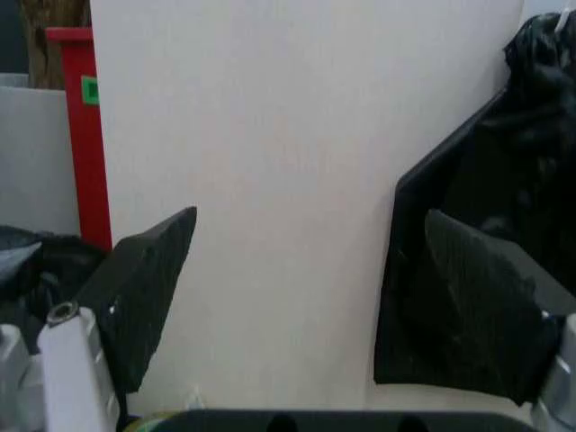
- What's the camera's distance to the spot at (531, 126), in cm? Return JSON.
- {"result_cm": 35.6}
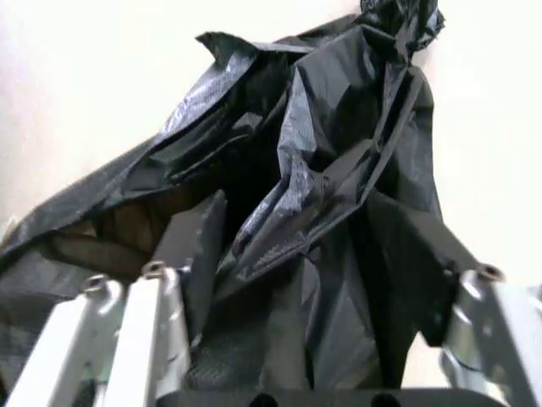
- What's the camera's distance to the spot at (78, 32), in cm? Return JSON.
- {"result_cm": 41.9}
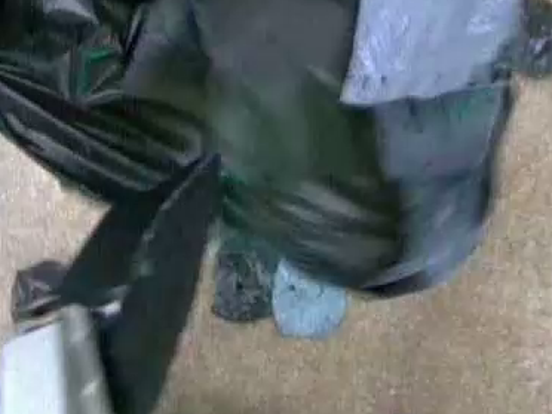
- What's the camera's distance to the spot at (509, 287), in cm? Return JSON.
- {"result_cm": 37.7}
